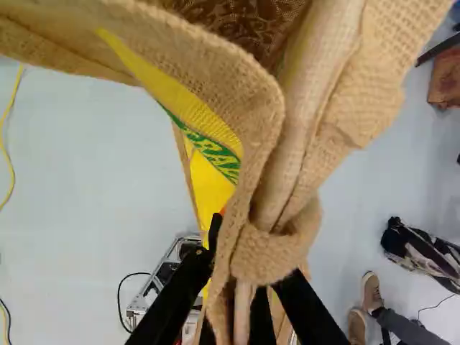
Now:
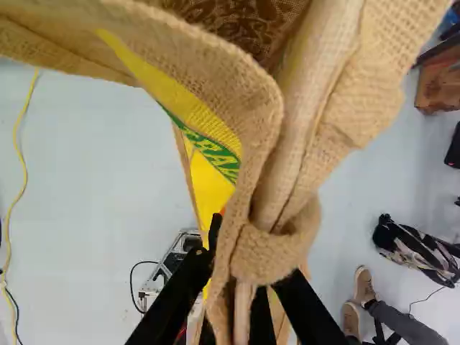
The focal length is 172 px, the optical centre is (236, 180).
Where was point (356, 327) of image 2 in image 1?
[363, 335]
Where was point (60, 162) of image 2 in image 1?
[49, 163]
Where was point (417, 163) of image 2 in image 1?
[429, 163]
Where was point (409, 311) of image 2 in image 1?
[417, 318]
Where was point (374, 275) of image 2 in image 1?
[382, 281]
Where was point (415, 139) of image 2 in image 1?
[427, 137]
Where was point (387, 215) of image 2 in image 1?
[397, 218]
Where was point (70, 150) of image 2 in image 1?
[58, 150]
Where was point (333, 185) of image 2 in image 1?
[339, 187]
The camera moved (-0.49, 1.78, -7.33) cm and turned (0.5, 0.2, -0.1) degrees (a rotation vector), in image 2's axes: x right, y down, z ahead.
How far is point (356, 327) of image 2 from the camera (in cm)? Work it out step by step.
In image 1: (363, 335)
Lens distortion: too large to triangulate
Estimated depth ~ 118.9 cm
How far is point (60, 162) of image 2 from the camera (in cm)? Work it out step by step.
In image 1: (49, 163)
Lens distortion: too large to triangulate
Estimated depth ~ 107.0 cm
